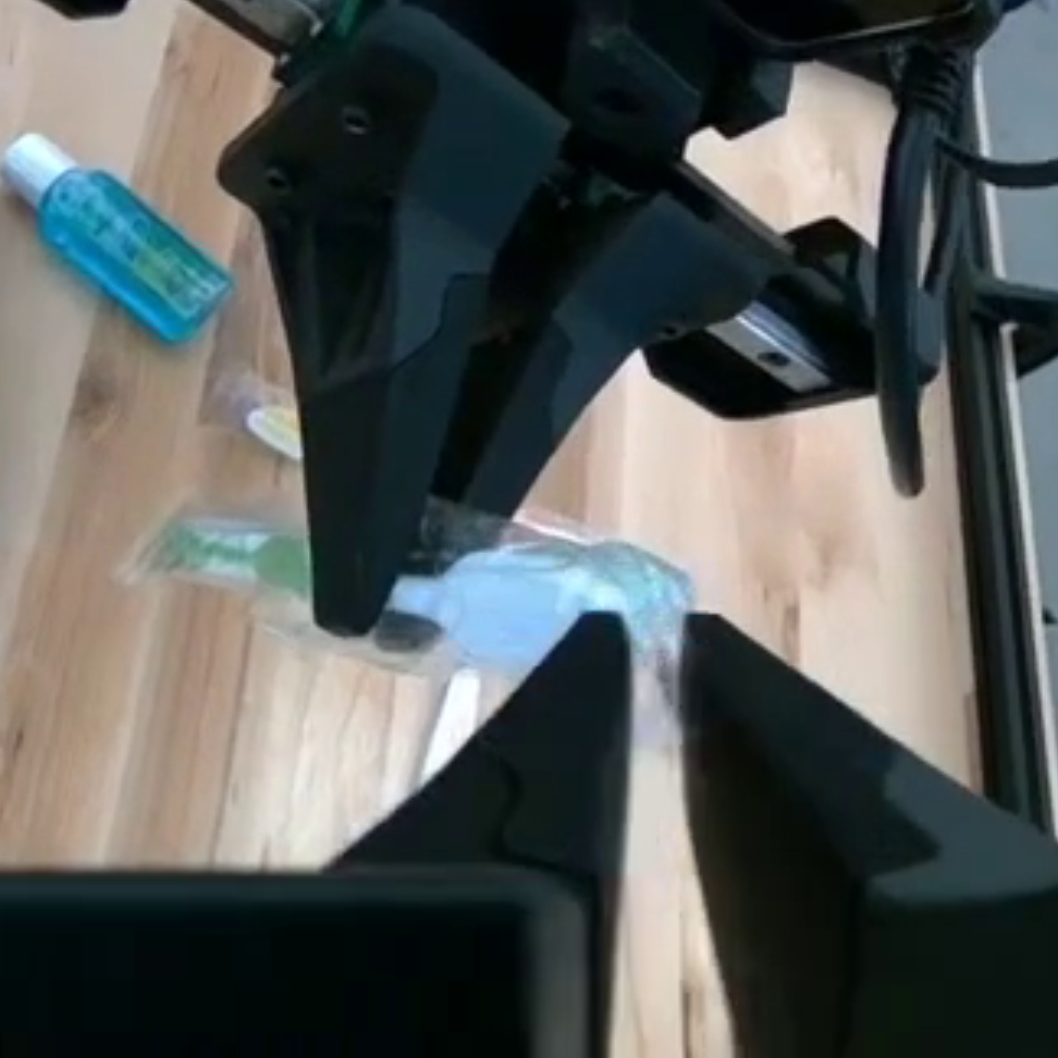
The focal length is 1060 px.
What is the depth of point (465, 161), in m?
0.142
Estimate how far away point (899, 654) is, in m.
0.480
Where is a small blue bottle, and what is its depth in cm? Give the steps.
Position in the image: (99, 223)
Edge pixels: (8, 148), (207, 317)
Apparent size = √((207 − 8)² + (317 − 148)²) = 261 px
True size ≈ 9.4 cm
Distance = focal length × true size / apparent size = 1060 × 9.4 / 261 = 38.2 cm
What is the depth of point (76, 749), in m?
0.345
